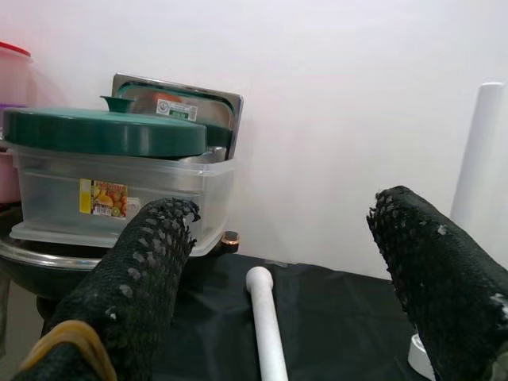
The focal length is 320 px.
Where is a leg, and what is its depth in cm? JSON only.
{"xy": [267, 333], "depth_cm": 42.9}
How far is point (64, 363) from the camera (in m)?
0.05
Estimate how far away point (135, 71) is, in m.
0.72
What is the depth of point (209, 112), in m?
0.70
